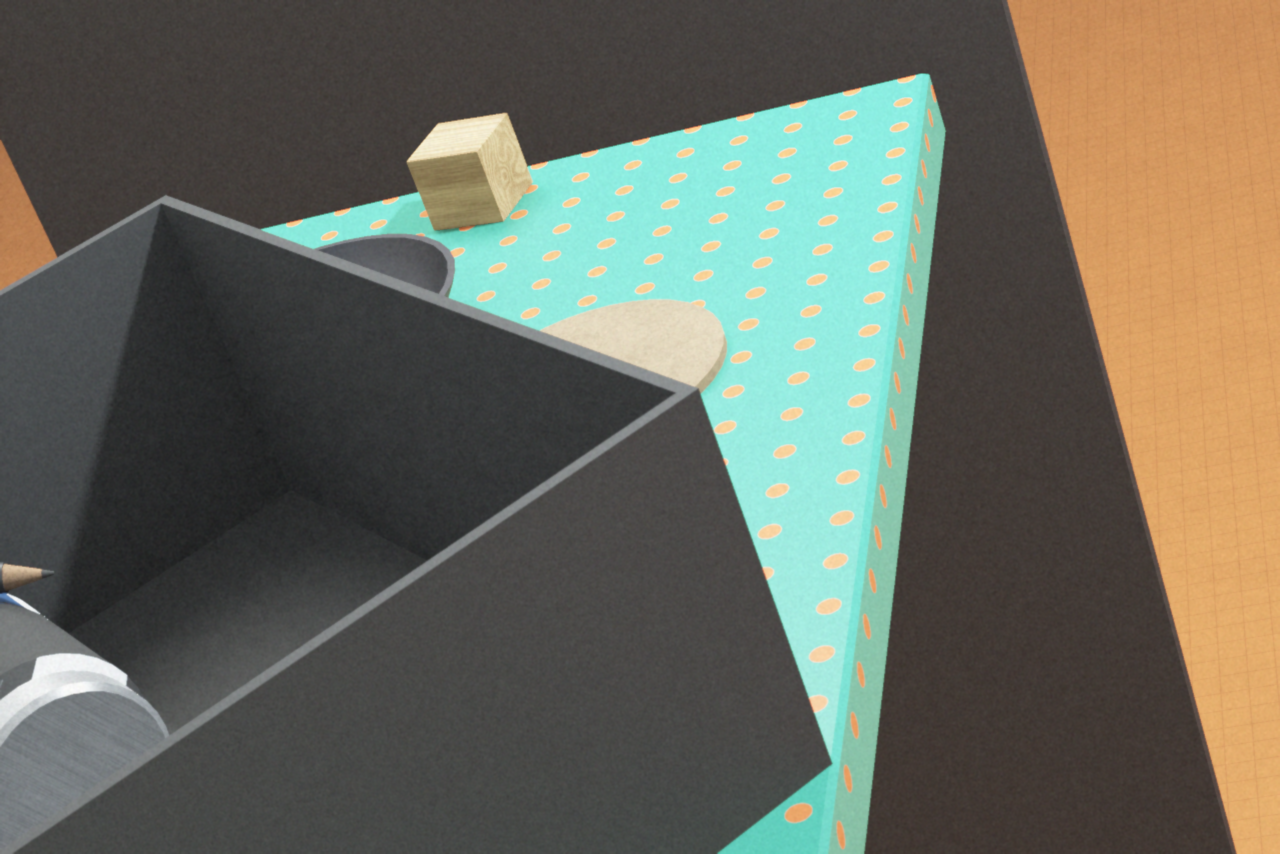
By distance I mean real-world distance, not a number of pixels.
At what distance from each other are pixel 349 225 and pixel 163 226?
0.26 m

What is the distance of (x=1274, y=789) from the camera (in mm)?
2025

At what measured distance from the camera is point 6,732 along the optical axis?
2.376ft

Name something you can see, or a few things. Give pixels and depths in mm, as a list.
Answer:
- cube (470, 172): 1071 mm

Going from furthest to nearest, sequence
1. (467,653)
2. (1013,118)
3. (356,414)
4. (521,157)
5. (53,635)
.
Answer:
(1013,118) > (521,157) > (356,414) > (53,635) > (467,653)

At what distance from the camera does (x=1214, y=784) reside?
150.3cm

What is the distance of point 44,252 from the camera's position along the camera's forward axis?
12.755 ft

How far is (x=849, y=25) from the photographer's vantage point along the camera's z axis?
50.62 inches

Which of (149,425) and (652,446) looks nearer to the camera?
(652,446)

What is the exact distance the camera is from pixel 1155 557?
143.9 cm

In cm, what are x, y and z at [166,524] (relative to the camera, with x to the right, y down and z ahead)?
(-16.3, 3.4, 90.3)

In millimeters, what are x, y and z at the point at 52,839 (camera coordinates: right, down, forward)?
(-127, 89, 568)

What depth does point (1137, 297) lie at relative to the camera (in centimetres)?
274.2

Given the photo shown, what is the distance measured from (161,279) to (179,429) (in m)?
0.05

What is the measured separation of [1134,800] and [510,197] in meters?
0.63

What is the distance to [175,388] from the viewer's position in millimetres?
893

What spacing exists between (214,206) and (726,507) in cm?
78.8

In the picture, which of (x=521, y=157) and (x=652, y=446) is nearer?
(x=652, y=446)
